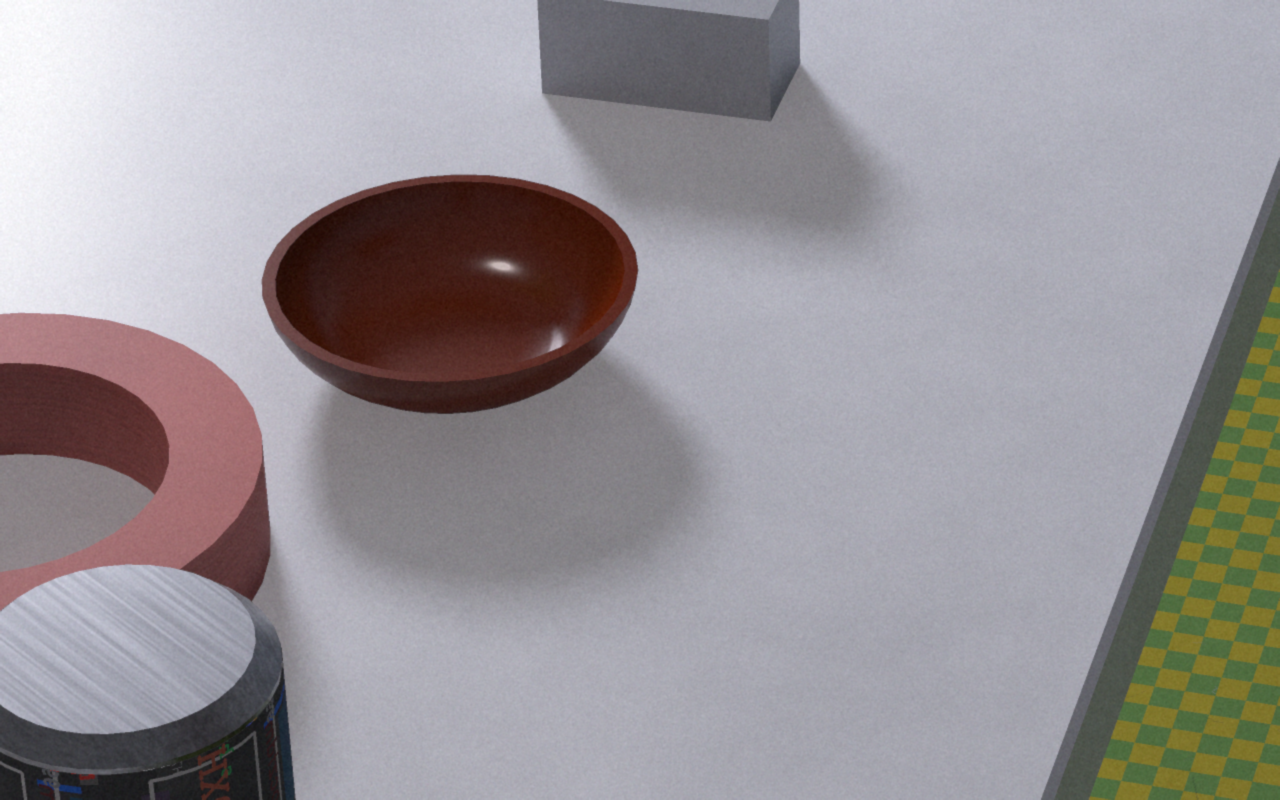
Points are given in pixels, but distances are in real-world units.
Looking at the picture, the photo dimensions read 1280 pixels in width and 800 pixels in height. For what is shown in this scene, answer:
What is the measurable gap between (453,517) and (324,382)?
2.36 inches

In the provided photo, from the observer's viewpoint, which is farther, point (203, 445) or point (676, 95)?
point (676, 95)

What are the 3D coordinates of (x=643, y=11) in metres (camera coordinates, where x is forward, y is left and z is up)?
(1.196, -0.001, 0.092)

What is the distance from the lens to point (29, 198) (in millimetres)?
1187

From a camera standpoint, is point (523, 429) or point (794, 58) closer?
point (523, 429)

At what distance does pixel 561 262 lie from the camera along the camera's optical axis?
1138mm

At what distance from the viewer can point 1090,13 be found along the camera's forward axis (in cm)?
124.0

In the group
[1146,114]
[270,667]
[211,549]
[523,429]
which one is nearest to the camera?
[270,667]

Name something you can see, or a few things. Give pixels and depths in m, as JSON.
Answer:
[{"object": "bowl", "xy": [450, 291], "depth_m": 1.141}]

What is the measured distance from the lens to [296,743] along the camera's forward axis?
1015mm

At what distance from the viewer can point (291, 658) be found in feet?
3.41

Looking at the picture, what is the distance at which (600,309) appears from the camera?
1121mm

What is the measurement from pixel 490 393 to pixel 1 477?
10.8cm

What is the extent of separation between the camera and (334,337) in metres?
1.12

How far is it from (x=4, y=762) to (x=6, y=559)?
264 mm

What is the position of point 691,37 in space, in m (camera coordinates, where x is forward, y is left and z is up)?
(1.197, -0.012, 0.085)

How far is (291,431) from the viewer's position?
110.5 cm
